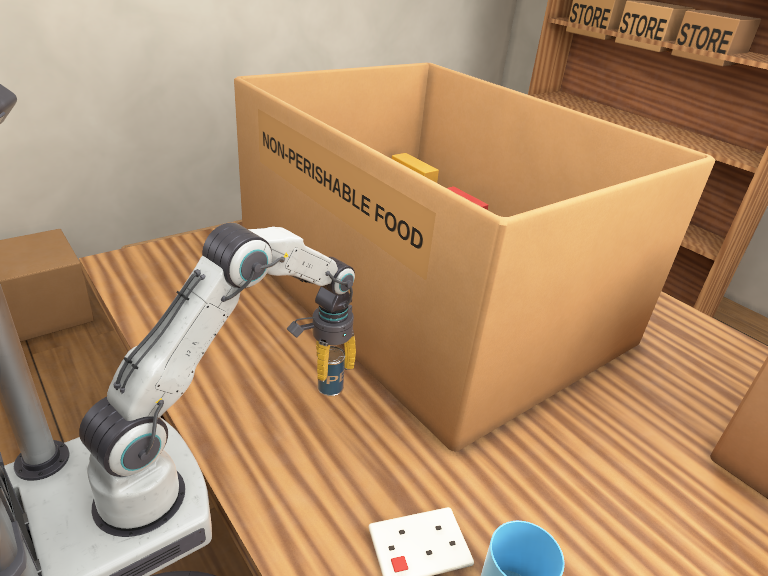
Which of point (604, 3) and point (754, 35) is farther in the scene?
point (604, 3)

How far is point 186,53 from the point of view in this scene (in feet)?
9.621

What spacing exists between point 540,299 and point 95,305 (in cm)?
250.4

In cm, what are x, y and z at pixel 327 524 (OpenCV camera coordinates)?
(-11.4, 47.7, 114.2)

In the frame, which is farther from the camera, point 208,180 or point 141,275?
point 208,180

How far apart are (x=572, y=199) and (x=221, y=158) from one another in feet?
8.678

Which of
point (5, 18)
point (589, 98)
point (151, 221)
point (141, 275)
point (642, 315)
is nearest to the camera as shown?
point (642, 315)

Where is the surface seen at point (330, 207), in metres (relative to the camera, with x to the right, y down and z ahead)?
(-0.138, -0.208, 1.459)

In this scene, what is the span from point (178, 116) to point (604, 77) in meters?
2.458

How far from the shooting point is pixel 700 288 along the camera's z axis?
3242 mm

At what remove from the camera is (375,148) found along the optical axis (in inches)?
85.23

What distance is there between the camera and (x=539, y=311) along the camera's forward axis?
48.72 inches

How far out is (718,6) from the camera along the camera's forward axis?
278.9 centimetres

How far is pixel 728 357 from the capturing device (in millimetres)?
1731

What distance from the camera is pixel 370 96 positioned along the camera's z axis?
80.15 inches

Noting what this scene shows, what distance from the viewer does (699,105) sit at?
117.38 inches

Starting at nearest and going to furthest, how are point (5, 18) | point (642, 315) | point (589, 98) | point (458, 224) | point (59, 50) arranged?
point (458, 224) < point (642, 315) < point (5, 18) < point (59, 50) < point (589, 98)

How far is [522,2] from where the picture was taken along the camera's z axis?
4.107 m

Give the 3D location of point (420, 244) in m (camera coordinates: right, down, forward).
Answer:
(0.077, -0.092, 1.201)

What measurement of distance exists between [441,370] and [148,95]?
7.980 ft

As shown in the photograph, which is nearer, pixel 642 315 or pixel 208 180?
pixel 642 315

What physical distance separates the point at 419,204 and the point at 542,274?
11.49 inches

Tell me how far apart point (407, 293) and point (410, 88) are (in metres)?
1.135
